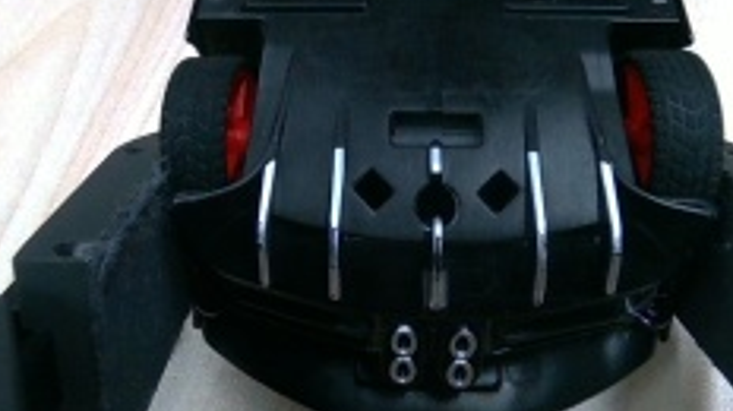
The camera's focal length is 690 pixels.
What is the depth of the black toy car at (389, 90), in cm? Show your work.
True size: about 6.1 cm
Endpoints: (169, 90), (712, 90)
Size in the image = 712 - 169 = 543 px
Distance from the camera = focal length * true size / size in the image = 690 * 6.1 / 543 = 7.8 cm
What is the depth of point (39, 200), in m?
0.13
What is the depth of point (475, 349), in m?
0.07
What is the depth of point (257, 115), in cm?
7.6
